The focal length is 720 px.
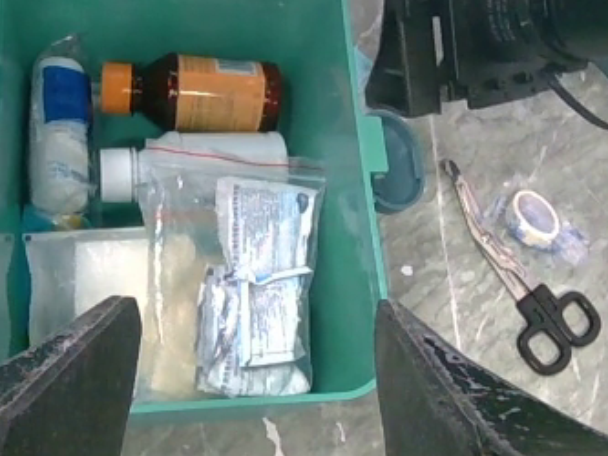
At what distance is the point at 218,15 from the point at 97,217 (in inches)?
4.97

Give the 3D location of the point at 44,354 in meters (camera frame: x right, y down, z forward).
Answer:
(-0.039, 0.019, 0.107)

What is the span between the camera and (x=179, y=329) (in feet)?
1.051

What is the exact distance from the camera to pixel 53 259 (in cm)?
34.3

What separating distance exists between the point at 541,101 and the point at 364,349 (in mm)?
285

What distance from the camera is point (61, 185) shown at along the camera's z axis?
0.347 metres

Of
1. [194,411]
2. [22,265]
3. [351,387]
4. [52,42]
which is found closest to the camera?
[194,411]

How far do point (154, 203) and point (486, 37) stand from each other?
0.603 ft

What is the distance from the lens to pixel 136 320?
150mm

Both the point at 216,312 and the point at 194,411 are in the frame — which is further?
the point at 216,312

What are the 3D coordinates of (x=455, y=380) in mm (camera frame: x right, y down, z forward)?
(21, 21, 100)

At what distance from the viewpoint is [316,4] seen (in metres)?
0.361

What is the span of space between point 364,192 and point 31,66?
197 mm

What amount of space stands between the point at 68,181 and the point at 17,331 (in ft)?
0.249

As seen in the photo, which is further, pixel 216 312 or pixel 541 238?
pixel 541 238

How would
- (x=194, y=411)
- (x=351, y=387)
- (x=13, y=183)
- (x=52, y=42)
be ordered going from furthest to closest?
(x=52, y=42), (x=13, y=183), (x=351, y=387), (x=194, y=411)

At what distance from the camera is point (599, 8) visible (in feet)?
0.968

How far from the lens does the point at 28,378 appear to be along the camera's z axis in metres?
0.097

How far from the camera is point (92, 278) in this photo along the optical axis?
0.335 metres

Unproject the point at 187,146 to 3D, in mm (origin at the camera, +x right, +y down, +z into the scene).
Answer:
(-62, -43, 375)

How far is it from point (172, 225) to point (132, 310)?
183mm

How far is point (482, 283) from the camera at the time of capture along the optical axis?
448 millimetres

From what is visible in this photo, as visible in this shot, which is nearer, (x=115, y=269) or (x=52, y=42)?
(x=115, y=269)
